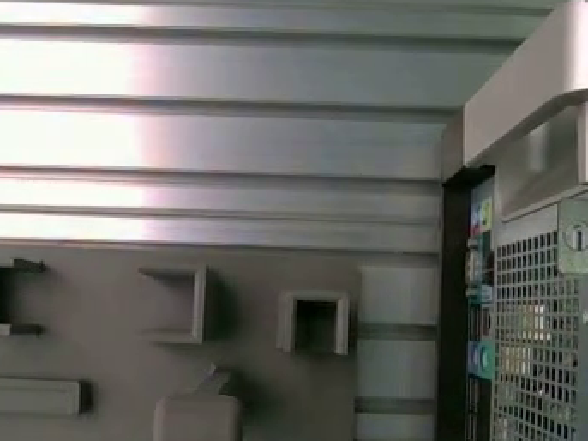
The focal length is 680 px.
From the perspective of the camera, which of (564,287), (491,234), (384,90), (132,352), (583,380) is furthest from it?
(384,90)

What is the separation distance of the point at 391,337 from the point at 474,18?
0.592 ft

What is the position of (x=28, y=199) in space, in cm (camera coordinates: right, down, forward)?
(-14.7, -1.1, 37.2)

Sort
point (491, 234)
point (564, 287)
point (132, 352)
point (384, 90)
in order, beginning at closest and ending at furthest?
point (564, 287)
point (491, 234)
point (132, 352)
point (384, 90)

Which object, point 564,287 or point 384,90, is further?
point 384,90

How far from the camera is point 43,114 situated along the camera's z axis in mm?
378

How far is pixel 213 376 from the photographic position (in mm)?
307

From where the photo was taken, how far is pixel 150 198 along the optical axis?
373mm

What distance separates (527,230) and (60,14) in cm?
27.5

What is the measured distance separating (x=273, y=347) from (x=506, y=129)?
0.165 meters

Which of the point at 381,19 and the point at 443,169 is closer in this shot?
the point at 443,169

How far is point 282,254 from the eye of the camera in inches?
14.57

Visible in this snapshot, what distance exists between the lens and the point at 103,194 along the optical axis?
373mm

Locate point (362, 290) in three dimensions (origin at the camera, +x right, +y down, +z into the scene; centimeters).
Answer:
(3.7, 3.8, 36.9)

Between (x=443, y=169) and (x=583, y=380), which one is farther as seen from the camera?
(x=443, y=169)

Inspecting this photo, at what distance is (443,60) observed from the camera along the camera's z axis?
38.6 cm

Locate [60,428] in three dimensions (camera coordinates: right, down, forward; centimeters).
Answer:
(-12.4, 11.0, 34.7)

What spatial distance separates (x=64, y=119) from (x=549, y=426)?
0.289m

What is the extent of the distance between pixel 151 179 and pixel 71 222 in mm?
50

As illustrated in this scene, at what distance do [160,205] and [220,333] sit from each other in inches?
3.06

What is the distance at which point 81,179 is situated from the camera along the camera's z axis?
0.374 m

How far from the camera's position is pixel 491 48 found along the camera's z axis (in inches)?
15.24

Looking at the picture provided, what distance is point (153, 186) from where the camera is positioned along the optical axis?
1.227ft
